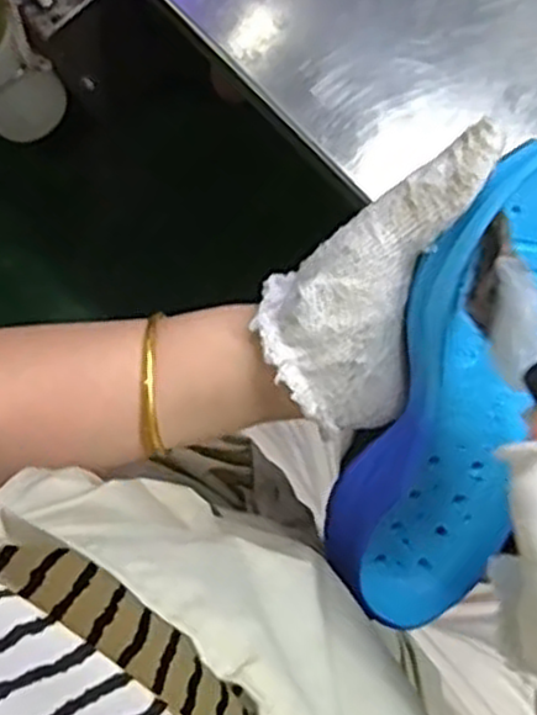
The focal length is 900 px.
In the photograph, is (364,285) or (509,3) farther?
(509,3)

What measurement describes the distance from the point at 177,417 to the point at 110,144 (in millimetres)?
1076

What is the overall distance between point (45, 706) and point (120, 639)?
0.132ft

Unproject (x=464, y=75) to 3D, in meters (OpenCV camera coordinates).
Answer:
(0.122, -0.174, 0.549)

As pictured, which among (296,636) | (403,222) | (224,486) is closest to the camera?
(296,636)

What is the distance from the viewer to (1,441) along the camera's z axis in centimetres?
35.6

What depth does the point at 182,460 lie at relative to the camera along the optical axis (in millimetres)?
482

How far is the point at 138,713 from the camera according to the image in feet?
0.794

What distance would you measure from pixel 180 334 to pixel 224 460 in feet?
0.485

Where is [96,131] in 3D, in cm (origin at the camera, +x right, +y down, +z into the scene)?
(-25.2, -33.5, 134.1)

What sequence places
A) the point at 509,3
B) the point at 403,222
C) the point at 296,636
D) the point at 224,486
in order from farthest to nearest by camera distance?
the point at 509,3, the point at 224,486, the point at 403,222, the point at 296,636

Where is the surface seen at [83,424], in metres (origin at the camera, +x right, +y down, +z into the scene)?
(-0.074, 0.027, 0.366)

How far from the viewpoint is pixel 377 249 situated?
0.318m

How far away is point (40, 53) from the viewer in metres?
0.668

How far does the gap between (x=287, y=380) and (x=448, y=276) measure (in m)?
0.072

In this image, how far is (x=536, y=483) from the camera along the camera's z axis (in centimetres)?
25.9

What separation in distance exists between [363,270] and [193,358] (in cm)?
7.8

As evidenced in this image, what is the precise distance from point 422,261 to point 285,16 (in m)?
0.307

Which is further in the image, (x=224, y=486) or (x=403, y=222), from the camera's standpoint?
(x=224, y=486)

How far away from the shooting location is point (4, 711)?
0.234 meters

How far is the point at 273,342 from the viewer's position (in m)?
0.341

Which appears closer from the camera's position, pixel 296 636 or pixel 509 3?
pixel 296 636

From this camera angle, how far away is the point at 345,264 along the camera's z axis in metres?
0.322
